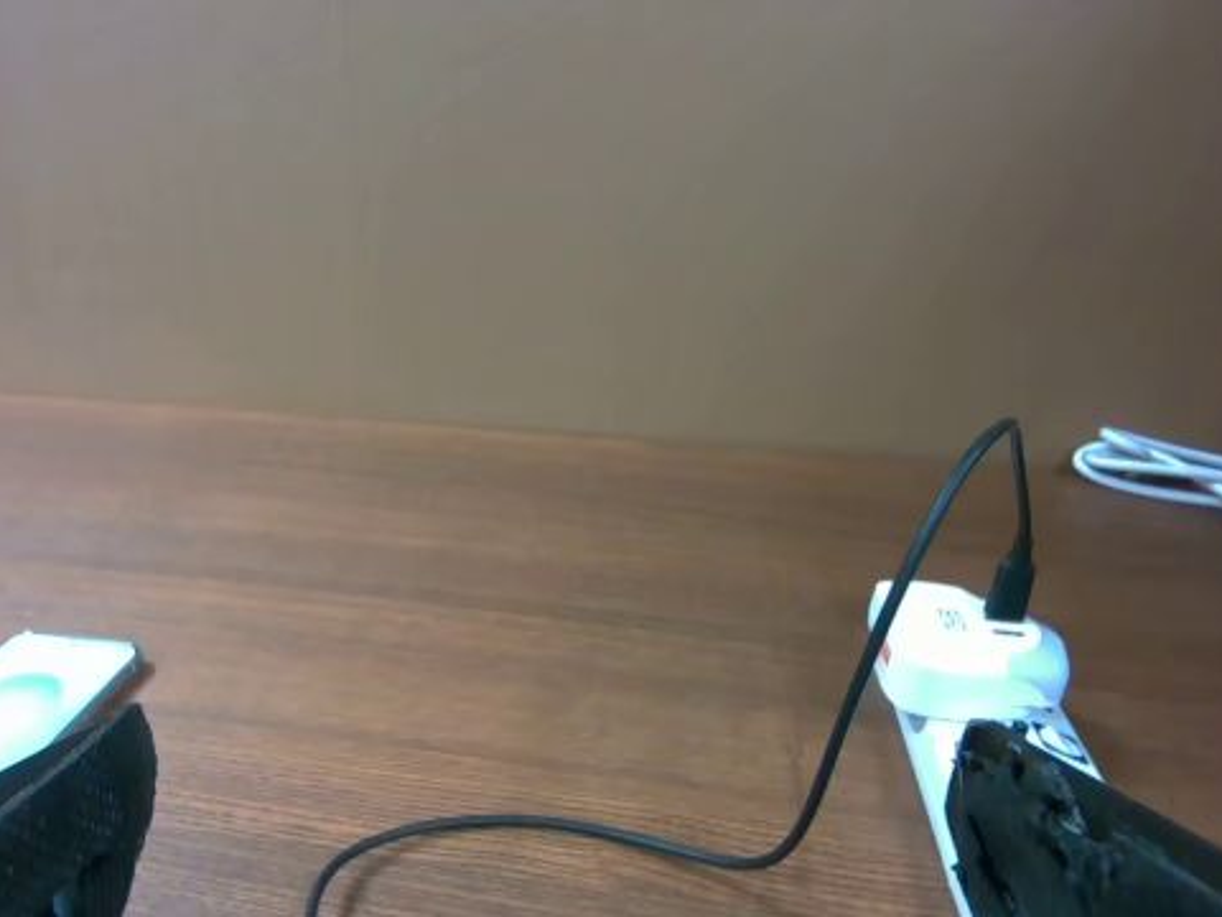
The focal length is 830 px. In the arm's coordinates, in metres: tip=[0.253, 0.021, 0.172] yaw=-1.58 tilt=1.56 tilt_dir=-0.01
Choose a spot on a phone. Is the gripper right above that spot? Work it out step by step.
Phone: pixel (44, 678)
Going straight down, the gripper lands: below the picture
Gap right in the picture ≈ -0.223 m
Gap up in the picture ≈ 0.214 m
Picture right, in the arm's axes = (cos(yaw), sin(yaw)) = (cos(-1.58), sin(-1.58)) = (-0.009, -1.000)
Picture up, in the arm's axes = (-sin(yaw), cos(yaw)) = (1.000, -0.009)
Move = gap right × picture right + gap up × picture up = -0.223 × (-0.009, -1.000) + 0.214 × (1.000, -0.009) = (0.216, 0.221) m
Target = tip + move = (0.253, 0.021) + (0.216, 0.221) = (0.469, 0.242) m
Length of the move = √(0.216² + 0.221²) = 0.309 m
Lined up (within 0.02 m)? 0.309 ≥ 0.02, so no
